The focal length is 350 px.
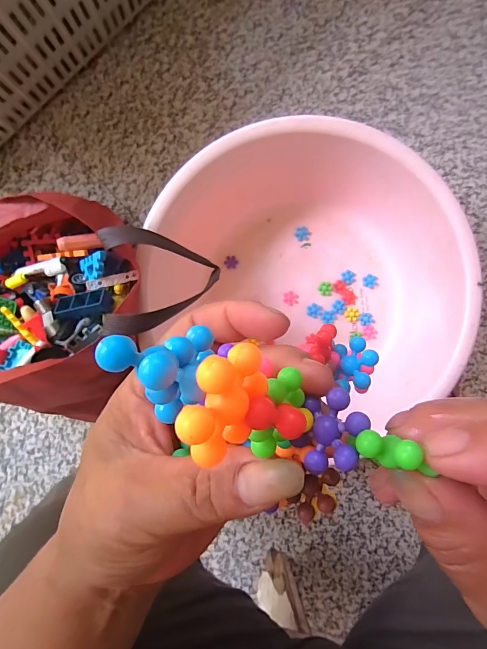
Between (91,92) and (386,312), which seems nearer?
(386,312)

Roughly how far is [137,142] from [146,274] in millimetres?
345

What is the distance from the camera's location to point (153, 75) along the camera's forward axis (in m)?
0.73

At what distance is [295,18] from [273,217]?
39.4cm

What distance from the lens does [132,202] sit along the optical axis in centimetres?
71.8

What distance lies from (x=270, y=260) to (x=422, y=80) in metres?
0.45

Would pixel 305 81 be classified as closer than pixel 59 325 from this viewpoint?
No

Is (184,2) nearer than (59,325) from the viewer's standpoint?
No

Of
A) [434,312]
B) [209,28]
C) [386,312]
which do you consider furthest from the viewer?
[209,28]

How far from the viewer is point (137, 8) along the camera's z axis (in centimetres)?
70.4

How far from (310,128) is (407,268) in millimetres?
275

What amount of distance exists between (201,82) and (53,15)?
0.24m

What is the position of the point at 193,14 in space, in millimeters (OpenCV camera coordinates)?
(-90, -597, 722)

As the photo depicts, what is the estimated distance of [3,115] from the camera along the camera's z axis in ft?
2.25

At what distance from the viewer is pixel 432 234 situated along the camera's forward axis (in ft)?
1.76

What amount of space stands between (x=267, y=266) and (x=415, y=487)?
0.62 m

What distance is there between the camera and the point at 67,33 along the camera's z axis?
648 mm

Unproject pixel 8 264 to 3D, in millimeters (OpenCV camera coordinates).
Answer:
(-312, -79, 510)

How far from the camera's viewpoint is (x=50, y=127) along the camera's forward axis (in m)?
0.74

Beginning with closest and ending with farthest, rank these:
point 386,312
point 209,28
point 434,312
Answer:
point 434,312, point 386,312, point 209,28

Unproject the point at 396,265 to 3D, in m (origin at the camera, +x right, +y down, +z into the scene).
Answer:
(0.277, -0.103, 0.613)

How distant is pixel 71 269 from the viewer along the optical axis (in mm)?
491

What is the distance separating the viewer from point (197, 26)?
28.37 inches
